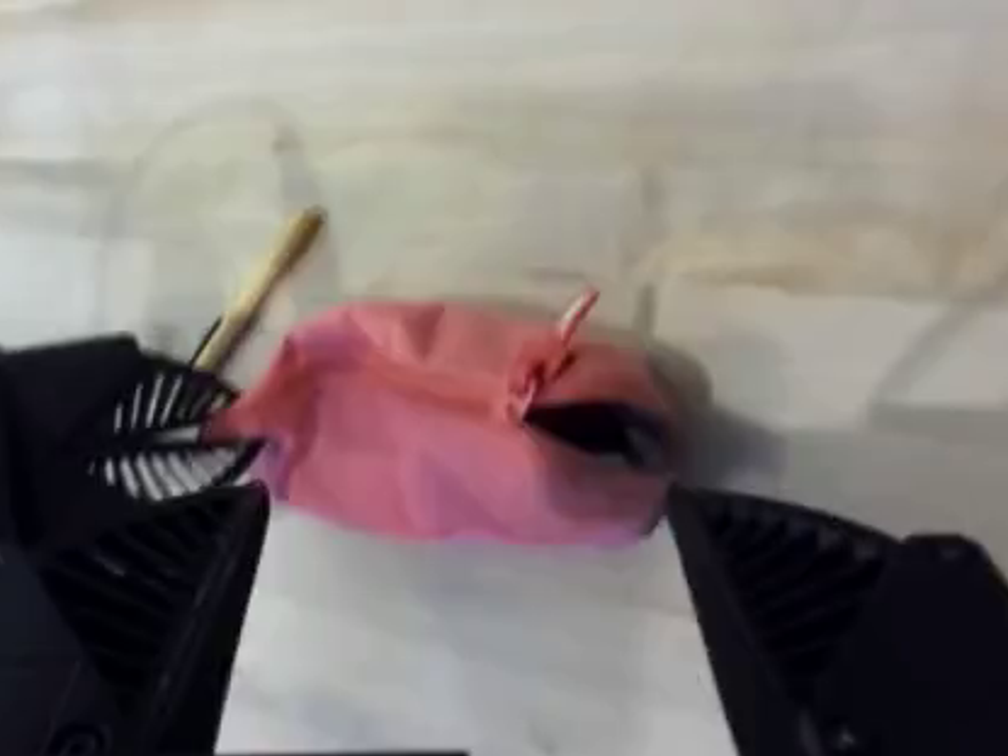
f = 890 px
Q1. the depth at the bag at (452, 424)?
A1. 33.3 centimetres.

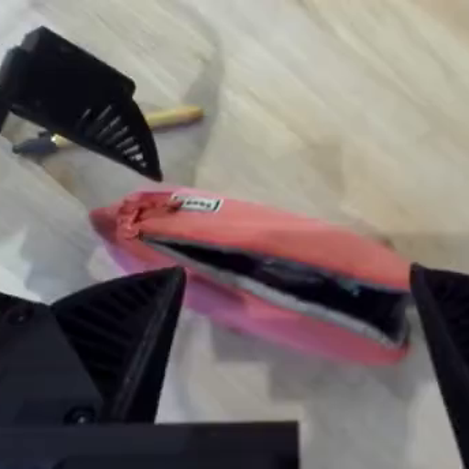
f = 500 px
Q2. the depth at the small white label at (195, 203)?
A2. 32.3 centimetres.

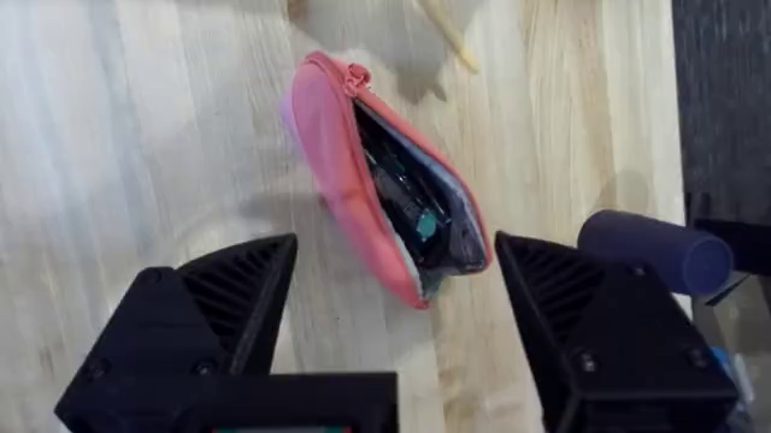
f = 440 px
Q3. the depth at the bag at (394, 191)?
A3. 39.8 centimetres.

